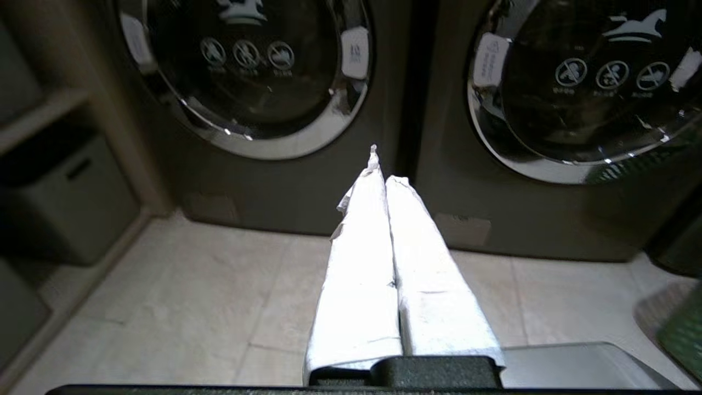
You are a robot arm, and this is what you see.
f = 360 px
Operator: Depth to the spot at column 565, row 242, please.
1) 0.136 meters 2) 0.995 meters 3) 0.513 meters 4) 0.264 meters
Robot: 2
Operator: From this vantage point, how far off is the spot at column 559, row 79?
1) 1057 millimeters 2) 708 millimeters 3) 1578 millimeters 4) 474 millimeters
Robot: 2
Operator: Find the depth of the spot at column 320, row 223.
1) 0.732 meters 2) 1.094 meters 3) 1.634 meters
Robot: 2
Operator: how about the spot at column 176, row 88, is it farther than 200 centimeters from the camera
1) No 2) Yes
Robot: 1
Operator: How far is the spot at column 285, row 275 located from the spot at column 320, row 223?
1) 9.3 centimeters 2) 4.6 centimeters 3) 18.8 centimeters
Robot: 3
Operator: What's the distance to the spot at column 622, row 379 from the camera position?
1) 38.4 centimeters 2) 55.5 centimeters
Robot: 2
